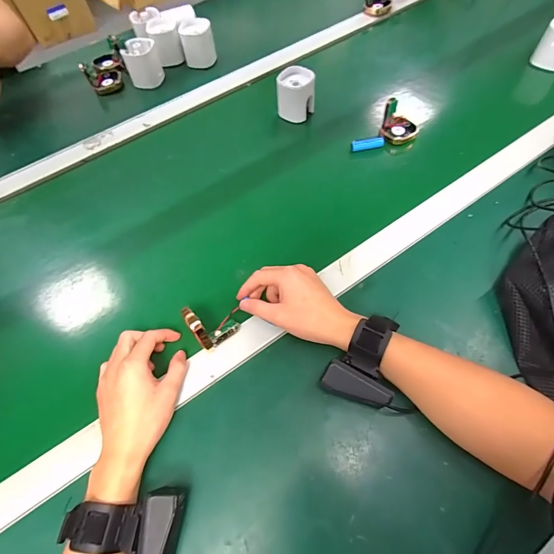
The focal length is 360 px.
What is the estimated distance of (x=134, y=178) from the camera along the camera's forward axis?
58.5cm

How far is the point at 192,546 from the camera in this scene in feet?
1.08

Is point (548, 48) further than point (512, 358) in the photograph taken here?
Yes

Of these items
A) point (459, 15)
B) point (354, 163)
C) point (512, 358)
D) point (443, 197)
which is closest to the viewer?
point (512, 358)

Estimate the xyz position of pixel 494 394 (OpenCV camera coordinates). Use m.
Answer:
(0.196, 0.106, 0.320)

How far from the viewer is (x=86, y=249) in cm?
52.7

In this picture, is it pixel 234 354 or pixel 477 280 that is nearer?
pixel 234 354

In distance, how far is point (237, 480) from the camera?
35.8 cm

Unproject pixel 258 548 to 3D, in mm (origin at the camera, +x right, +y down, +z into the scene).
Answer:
(-18, 252, 331)

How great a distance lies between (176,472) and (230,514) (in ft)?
0.22

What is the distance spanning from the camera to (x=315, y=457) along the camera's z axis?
1.188 feet

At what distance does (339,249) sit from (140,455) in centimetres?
35.7

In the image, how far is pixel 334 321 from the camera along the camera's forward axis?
37.2 centimetres

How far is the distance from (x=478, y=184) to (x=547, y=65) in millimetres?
348

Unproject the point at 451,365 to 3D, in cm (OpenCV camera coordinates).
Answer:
(17.0, 8.6, 34.7)

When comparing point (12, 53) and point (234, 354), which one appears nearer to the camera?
point (234, 354)

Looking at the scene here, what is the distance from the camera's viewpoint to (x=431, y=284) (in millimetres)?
455

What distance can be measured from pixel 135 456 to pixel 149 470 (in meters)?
0.04

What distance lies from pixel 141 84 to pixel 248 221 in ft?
1.24

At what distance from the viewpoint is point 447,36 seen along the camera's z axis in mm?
1152

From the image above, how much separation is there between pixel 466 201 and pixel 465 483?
1.186 feet

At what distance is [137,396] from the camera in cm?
34.7

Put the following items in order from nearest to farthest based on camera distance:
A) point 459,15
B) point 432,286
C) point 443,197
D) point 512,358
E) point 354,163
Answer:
point 512,358 < point 432,286 < point 443,197 < point 354,163 < point 459,15
